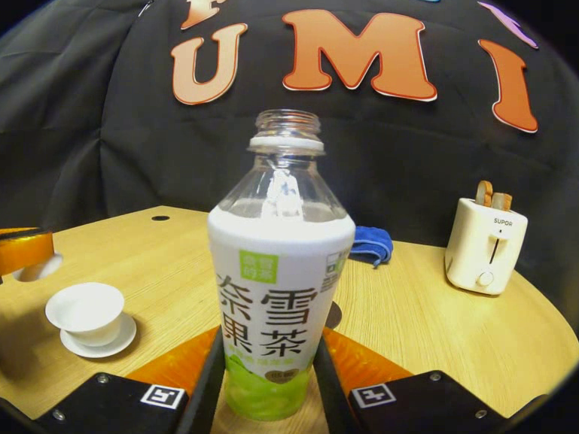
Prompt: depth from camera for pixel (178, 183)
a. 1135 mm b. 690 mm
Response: b.

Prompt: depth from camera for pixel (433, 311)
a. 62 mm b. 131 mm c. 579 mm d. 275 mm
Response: d.

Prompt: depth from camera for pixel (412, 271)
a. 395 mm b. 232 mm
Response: a.

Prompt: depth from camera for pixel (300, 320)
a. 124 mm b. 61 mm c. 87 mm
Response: c.

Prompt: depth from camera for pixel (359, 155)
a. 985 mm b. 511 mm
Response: b.

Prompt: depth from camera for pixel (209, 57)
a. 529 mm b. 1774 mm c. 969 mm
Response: a.

